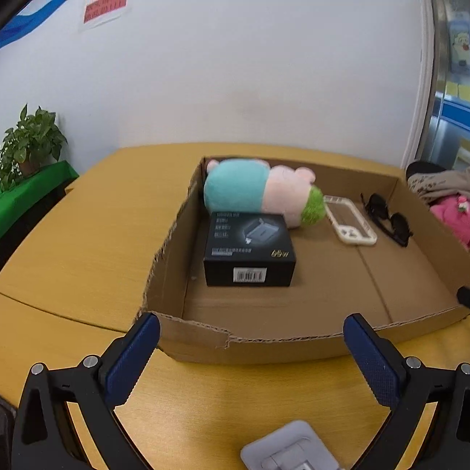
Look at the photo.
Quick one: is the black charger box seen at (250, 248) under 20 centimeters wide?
Yes.
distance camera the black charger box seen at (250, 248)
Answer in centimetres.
It's about 24.2 centimeters away.
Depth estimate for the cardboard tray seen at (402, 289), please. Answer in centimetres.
Roughly 27.0 centimeters from the viewpoint.
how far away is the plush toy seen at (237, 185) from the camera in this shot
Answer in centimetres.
28.9 centimeters from the camera.
